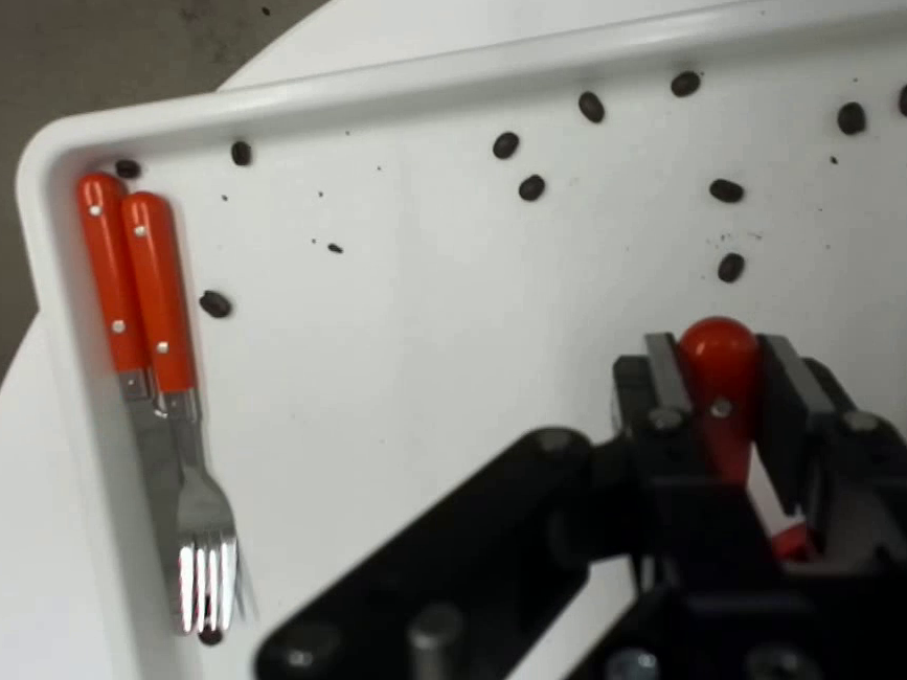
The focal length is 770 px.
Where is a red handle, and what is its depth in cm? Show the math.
Pixel: (150, 231)
Opposite edges: (142, 192), (179, 390)
Size in pixels = √((179 − 142)² + (390 − 192)²) = 201 px
Actual size ≈ 8.5 cm
Distance from the camera = focal length × actual size / size in pixels = 770 × 8.5 / 201 = 32.6 cm
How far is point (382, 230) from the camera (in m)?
0.319
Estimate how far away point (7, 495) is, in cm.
36.9
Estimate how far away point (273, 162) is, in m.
0.323
